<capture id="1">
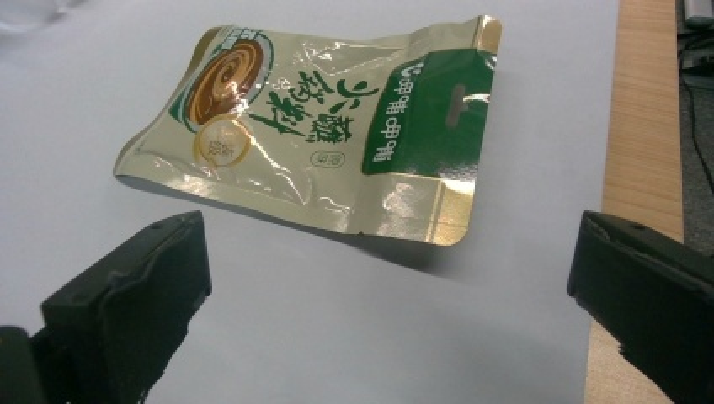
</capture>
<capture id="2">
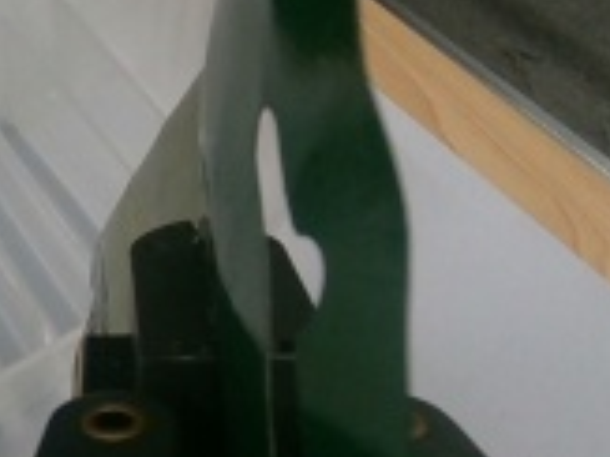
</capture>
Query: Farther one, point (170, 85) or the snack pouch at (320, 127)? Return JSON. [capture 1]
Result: {"value": "point (170, 85)"}
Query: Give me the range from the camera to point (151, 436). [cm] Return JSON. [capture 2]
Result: {"value_cm": 7.1}
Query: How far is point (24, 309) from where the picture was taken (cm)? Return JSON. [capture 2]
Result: {"value_cm": 30.4}
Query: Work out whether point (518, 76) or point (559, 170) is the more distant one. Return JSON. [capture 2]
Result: {"value": "point (518, 76)"}
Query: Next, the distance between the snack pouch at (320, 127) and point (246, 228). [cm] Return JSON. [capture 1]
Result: {"value_cm": 6.1}
